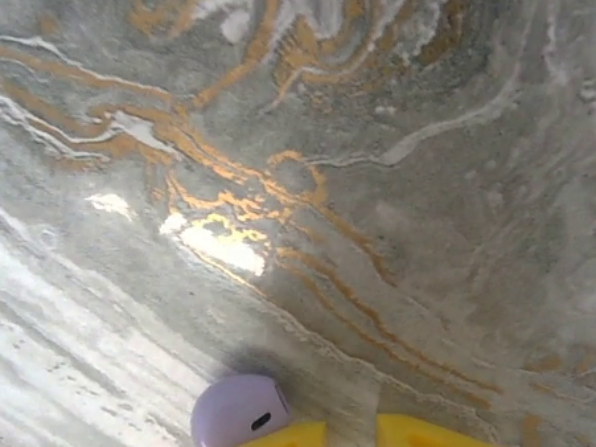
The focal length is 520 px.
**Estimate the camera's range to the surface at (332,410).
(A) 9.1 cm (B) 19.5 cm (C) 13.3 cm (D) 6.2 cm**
A

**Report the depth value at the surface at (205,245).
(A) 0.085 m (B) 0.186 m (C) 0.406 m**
A

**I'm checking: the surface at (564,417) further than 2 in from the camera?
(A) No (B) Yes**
B

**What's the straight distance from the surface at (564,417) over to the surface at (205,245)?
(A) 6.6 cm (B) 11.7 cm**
A

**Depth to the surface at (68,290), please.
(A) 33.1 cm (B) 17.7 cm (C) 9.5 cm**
C

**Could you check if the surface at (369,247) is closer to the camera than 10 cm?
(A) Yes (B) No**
A

